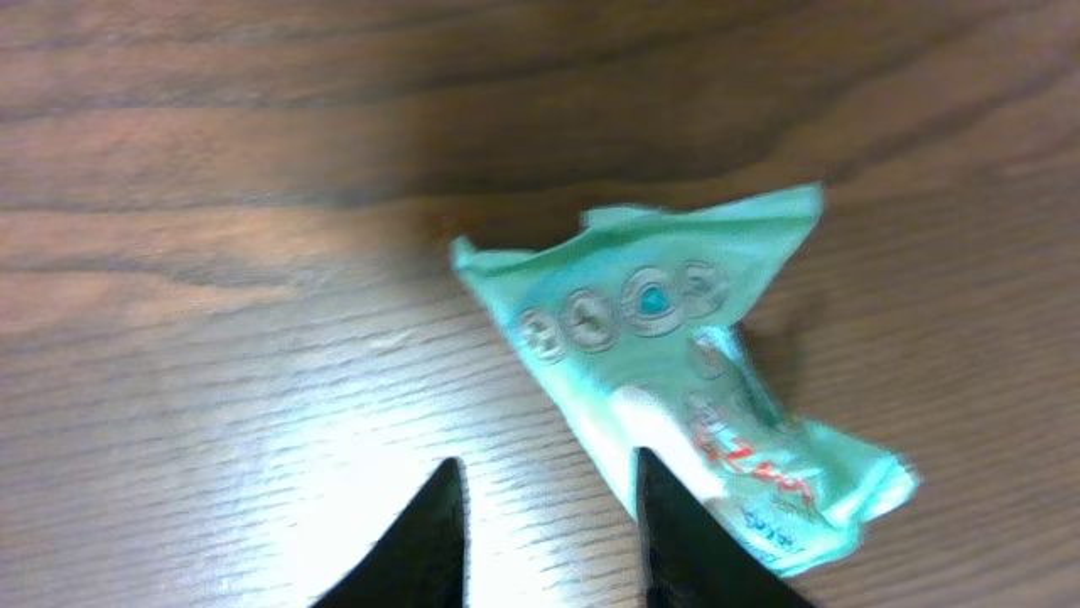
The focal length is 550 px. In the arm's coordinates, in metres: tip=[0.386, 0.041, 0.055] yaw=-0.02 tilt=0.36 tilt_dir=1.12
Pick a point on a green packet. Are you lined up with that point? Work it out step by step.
Green packet: at (665, 262)
Going straight down, the gripper lands at: (501, 400)
Error right in the picture ≈ 0.043 m
Error up in the picture ≈ 0.040 m
Picture right, in the arm's axes = (cos(yaw), sin(yaw)) = (cos(-0.02), sin(-0.02)) = (1.000, -0.020)
Picture up, in the arm's axes = (-sin(yaw), cos(yaw)) = (0.020, 1.000)
Move = error right · picture right + error up · picture up = 0.043 · (1.000, -0.020) + 0.040 · (0.020, 1.000) = (0.044, 0.039) m
Target = tip + move = (0.386, 0.041) + (0.044, 0.039) = (0.430, 0.080) m
Length of the move = √(0.044² + 0.039²) = 0.059 m
Lined up (within 0.02 m)? 0.059 ≥ 0.02, so no
